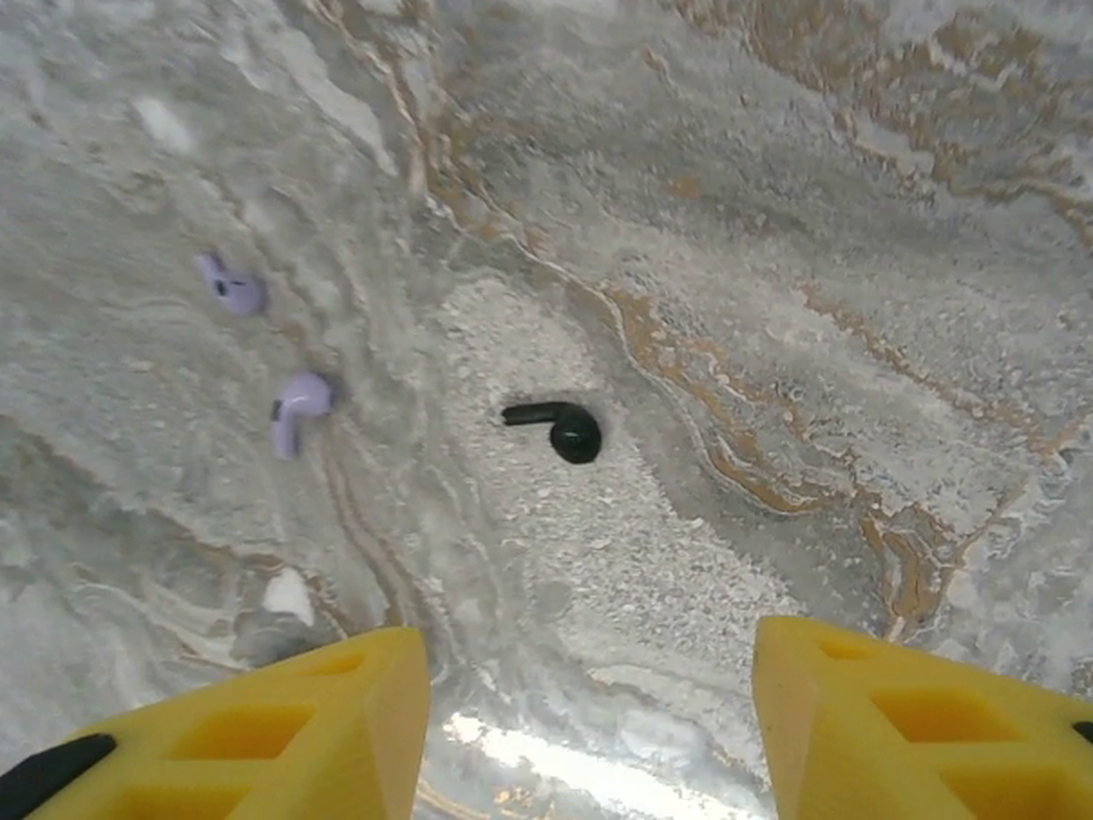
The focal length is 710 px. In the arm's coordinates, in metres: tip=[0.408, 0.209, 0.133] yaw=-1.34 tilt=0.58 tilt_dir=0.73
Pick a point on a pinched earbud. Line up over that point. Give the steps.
Pinched earbud: pixel (308, 395)
Spot straight below the gripper: (705, 530)
Offset right in the image ≈ -0.126 m
Offset up in the image ≈ 0.042 m
Image right, in the arm's axes = (cos(yaw), sin(yaw)) = (cos(-1.34), sin(-1.34)) = (0.229, -0.973)
Image up, in the arm's axes = (-sin(yaw), cos(yaw)) = (0.973, 0.229)
Move = offset right * image right + offset up * image up = -0.126 * (0.229, -0.973) + 0.042 * (0.973, 0.229) = (0.012, 0.132) m
Goal = tip + move = (0.408, 0.209) + (0.012, 0.132) = (0.420, 0.341) m
Length of the move = sqrt(0.012^2 + 0.132^2) = 0.133 m
Lined up already (within 0.02 m)? 0.133 >= 0.02, so no
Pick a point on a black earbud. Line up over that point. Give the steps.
Black earbud: pixel (576, 438)
Spot straight below the gripper: (705, 530)
Offset right in the image ≈ -0.035 m
Offset up in the image ≈ 0.027 m
Image right, in the arm's axes = (cos(yaw), sin(yaw)) = (cos(-1.34), sin(-1.34)) = (0.229, -0.973)
Image up, in the arm's axes = (-sin(yaw), cos(yaw)) = (0.973, 0.229)
Move = offset right * image right + offset up * image up = -0.035 * (0.229, -0.973) + 0.027 * (0.973, 0.229) = (0.018, 0.040) m
Goal = tip + move = (0.408, 0.209) + (0.018, 0.040) = (0.426, 0.249) m
Length of the move = sqrt(0.018^2 + 0.040^2) = 0.044 m
Lined up already (within 0.02 m)? 0.044 >= 0.02, so no
